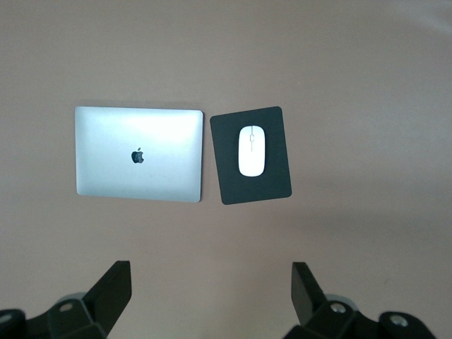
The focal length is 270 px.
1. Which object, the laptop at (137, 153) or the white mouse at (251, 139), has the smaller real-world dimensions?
white mouse
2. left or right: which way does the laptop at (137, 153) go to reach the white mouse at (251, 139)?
right
